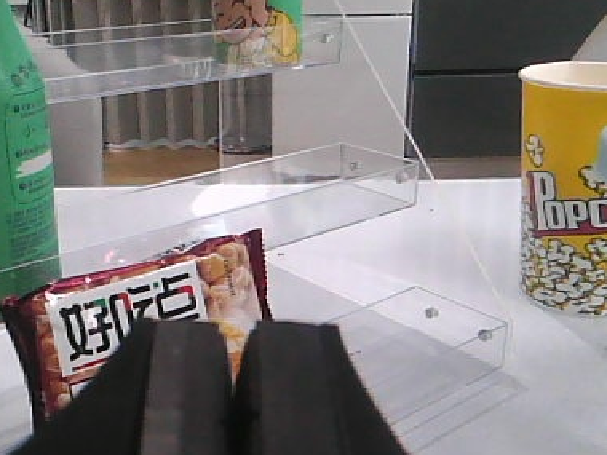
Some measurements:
Input: For my depth test, please say which of the surface at (x=221, y=425) and the surface at (x=448, y=237) is the farther object.
Output: I think the surface at (x=448, y=237).
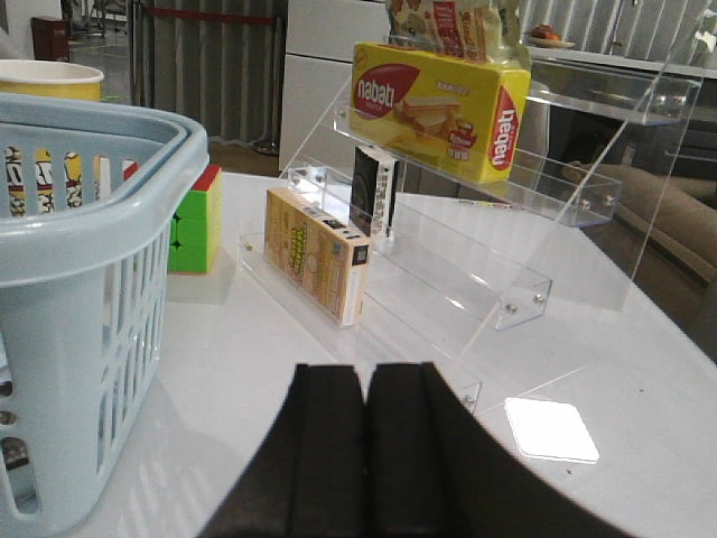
Input: For my depth test, please say which of the yellow nabati box near (x=443, y=105) and the surface at (x=646, y=455) is the farther object.
Output: I think the yellow nabati box near (x=443, y=105).
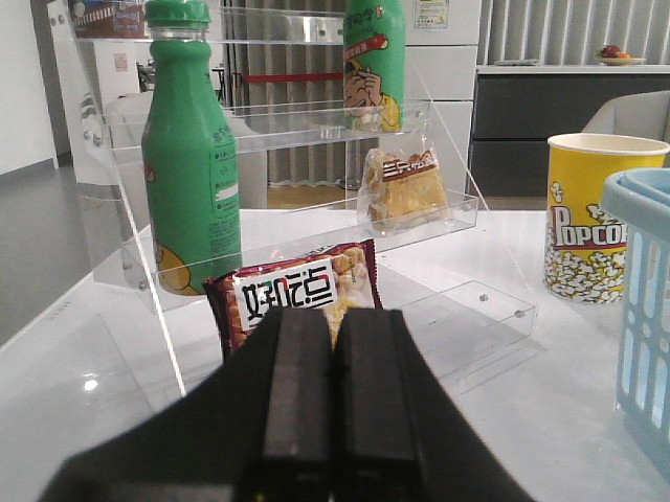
Input: For my depth test, please say which of the dark-edged cracker packet near (x=298, y=298) and the yellow popcorn cup near (x=592, y=220) is the farther object.
Output: I think the yellow popcorn cup.
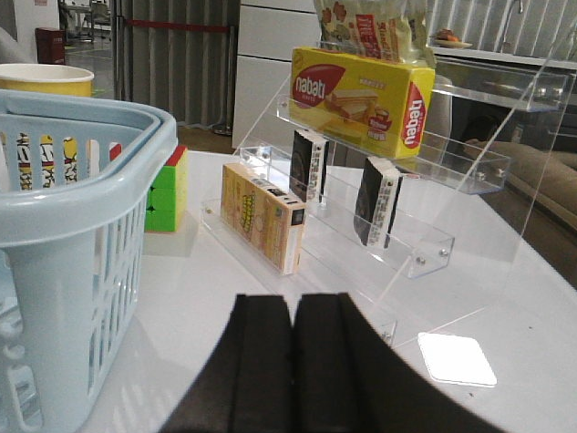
Input: For my depth test, please say which of the surface at (x=38, y=296) and the pale box near (x=262, y=216) is the farther object.
Output: I think the pale box near (x=262, y=216).
